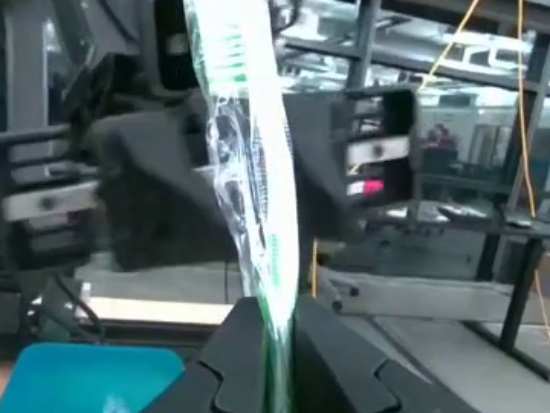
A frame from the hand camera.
Hey, which is nearer the camera, the spot at pixel (494, 248) or the spot at pixel (132, 31)? Answer in JSON. Answer: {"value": "spot at pixel (132, 31)"}
Estimate how far from the lens the spot at pixel (271, 331) is. [centimeters] Answer in JSON. Answer: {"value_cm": 9.0}
Calculate the distance from the spot at pixel (454, 274) to the spot at pixel (132, 31). [centimeters] Answer in JSON. Answer: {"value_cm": 409.6}
How far away does the spot at pixel (454, 274) sit from the point where this was shot, in centimeters? Answer in JSON. Answer: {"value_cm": 398.6}
Check whether the distance from the camera to the spot at pixel (8, 69) exceeds 29 centimetres. Answer in JSON. Answer: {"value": true}
